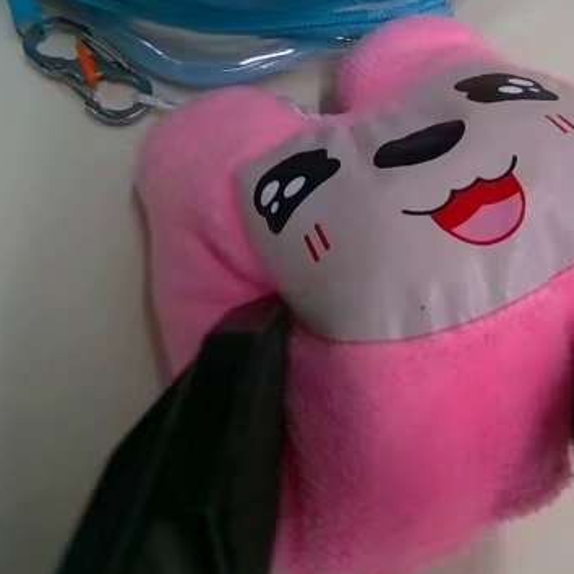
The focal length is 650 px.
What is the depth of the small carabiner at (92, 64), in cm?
15.4
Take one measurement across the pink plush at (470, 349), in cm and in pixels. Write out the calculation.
True size ~ 6.7 cm
Endpoints: (344, 112), (549, 498)
Size in pixels = sqrt((549 - 344)**2 + (498 - 112)**2) = 437 px
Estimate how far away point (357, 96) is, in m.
0.13
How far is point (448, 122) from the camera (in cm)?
9.7
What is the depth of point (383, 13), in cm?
15.0
